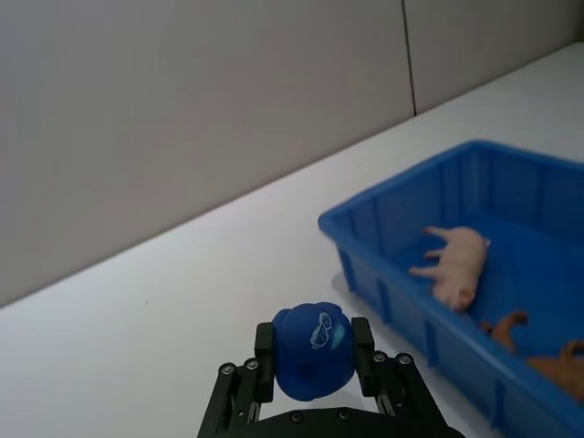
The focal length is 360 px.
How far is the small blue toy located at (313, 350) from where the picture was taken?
6.0 inches
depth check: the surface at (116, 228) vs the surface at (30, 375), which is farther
The surface at (116, 228)
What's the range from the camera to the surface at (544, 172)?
10.6 inches
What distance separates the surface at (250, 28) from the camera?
17.5 inches
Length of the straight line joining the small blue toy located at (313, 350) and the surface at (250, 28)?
16.4 inches
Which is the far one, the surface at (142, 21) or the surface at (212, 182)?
The surface at (212, 182)
